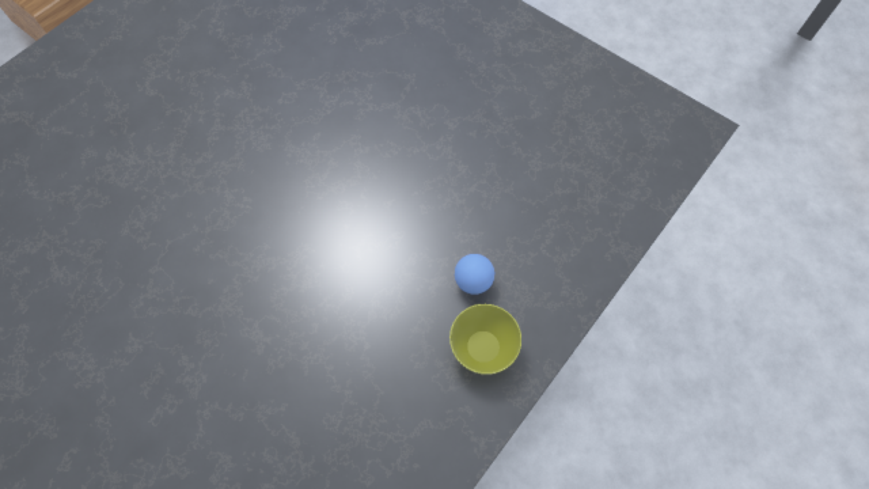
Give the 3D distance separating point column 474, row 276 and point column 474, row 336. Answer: around 3 in
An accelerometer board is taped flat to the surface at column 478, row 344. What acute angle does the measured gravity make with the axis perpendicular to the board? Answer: around 0 degrees
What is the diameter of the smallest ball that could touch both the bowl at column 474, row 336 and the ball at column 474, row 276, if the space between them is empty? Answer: around 1 in
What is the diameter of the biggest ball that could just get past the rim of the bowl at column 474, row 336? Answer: around 4 in
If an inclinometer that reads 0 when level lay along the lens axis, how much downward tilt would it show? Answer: around 65 degrees
